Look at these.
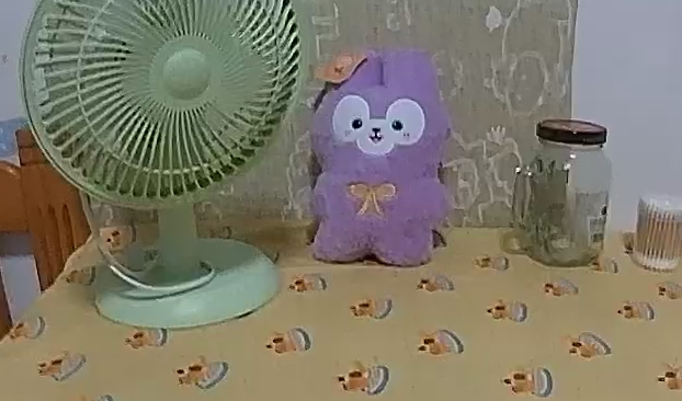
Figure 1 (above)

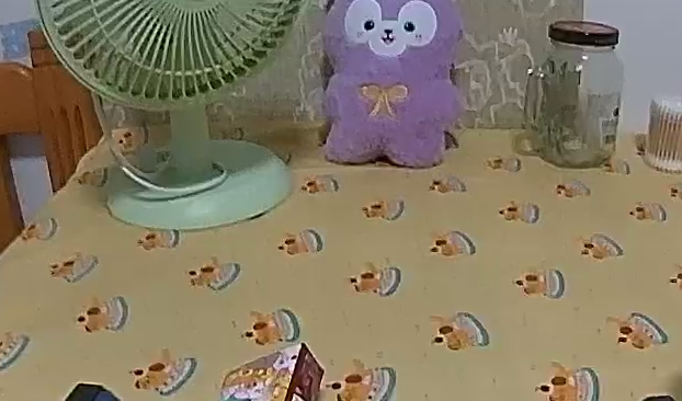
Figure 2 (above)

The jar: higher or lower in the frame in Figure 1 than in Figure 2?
lower

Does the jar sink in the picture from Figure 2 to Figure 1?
yes

